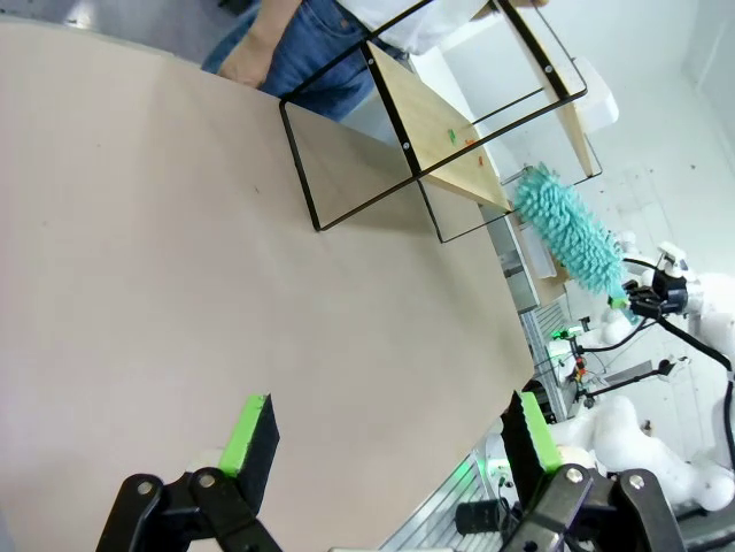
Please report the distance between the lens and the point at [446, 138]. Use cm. In camera coordinates, the point at [446, 138] has a depth of 55.6 cm.
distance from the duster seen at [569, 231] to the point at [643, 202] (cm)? The point at [643, 202] lies at a distance from the duster seen at [569, 231] of about 286.0 cm.
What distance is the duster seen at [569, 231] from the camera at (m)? Along the camera's viewing axis, the duster seen at [569, 231] is 0.599 m out.
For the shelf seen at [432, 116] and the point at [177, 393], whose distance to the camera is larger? Checking the shelf seen at [432, 116] against the point at [177, 393], the farther from the camera turns out to be the shelf seen at [432, 116].
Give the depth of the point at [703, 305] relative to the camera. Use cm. The point at [703, 305] lies at roughly 66.1 cm from the camera.
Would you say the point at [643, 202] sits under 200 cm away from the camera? no
